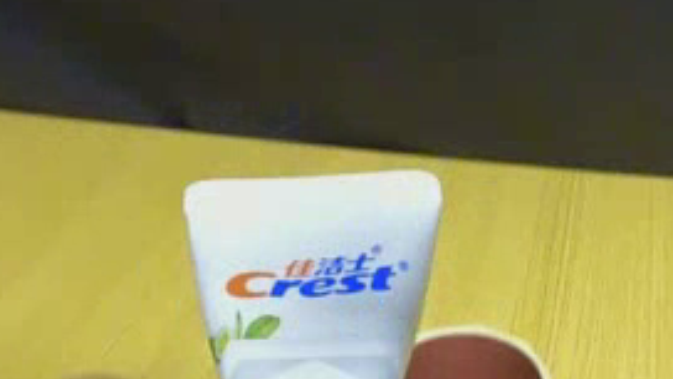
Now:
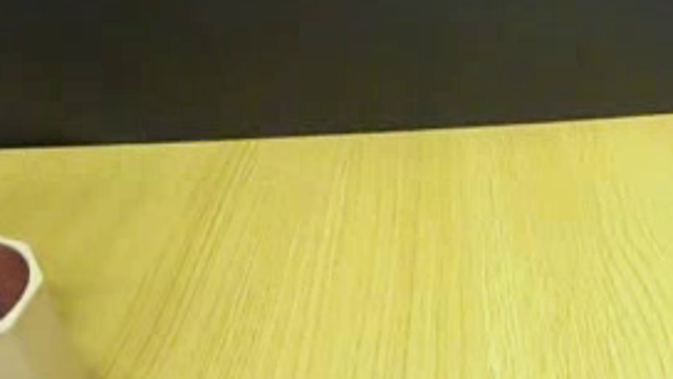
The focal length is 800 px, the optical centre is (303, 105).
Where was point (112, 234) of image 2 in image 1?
[475, 254]
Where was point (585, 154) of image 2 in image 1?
out of view
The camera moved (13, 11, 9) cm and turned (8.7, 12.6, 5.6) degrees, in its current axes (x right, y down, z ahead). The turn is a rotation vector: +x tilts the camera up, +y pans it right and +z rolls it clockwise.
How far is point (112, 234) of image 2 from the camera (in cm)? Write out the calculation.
In image 1: (475, 254)
Lens distortion: too large to triangulate
Depth by eye ≈ 40.5 cm
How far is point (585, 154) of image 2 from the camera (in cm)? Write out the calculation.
In image 1: out of view, so can't triangulate
Depth by eye ≈ 41.8 cm
